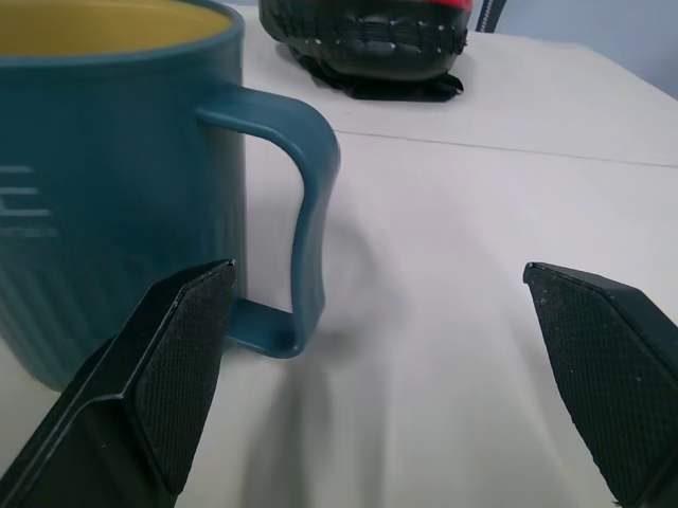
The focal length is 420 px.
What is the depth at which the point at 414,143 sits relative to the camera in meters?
0.301

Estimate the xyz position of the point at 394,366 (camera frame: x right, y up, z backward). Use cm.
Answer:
(2.1, -3.9, -14.3)

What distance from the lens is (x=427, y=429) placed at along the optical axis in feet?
0.417

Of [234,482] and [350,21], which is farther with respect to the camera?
[350,21]

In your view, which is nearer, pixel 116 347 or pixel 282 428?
pixel 116 347

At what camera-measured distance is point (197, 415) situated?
0.246 feet

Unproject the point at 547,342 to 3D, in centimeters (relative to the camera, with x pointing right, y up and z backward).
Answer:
(4.7, -2.0, -9.2)

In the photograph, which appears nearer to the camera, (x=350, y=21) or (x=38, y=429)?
(x=38, y=429)

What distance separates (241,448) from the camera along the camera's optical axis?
11.8 cm

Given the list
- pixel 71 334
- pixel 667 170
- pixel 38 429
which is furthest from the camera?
pixel 667 170

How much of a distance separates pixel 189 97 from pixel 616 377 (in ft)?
0.309

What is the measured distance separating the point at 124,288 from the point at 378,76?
0.289m

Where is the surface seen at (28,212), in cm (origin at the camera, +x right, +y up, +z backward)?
(-6.0, 0.8, -8.1)

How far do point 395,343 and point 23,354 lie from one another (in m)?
0.116

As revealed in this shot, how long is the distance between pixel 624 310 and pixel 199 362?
75 mm

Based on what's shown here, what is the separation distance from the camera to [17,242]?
0.085 m

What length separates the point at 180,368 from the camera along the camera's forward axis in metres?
0.069

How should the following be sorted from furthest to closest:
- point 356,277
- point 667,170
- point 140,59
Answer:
point 667,170
point 356,277
point 140,59

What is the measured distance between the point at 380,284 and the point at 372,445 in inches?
2.66

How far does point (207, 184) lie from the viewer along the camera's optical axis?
0.100 m

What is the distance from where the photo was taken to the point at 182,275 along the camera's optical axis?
0.264 feet

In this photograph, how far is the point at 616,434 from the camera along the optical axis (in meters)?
0.069

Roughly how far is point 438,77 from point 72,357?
34.6cm
